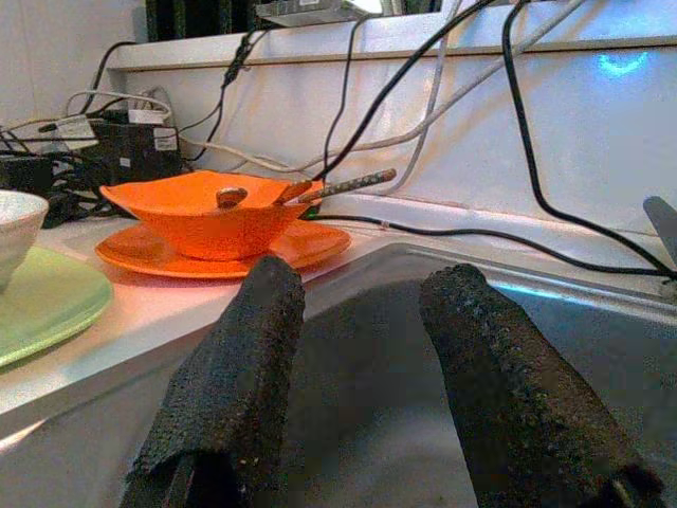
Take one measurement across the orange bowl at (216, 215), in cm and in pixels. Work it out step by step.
True size ≈ 13.7 cm
Edge pixels: (120, 206), (290, 223)
Apparent size = √((290 − 120)² + (223 − 206)²) = 171 px
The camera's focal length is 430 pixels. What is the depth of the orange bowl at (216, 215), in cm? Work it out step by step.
Distance = focal length × true size / apparent size = 430 × 13.7 / 171 = 34.5 cm
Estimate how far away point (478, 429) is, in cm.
7.7
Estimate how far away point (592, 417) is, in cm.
6.0
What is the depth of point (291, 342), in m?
0.083
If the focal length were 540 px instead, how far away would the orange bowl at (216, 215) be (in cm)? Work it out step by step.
Distance = focal length × true size / apparent size = 540 × 13.7 / 171 = 43.3 cm
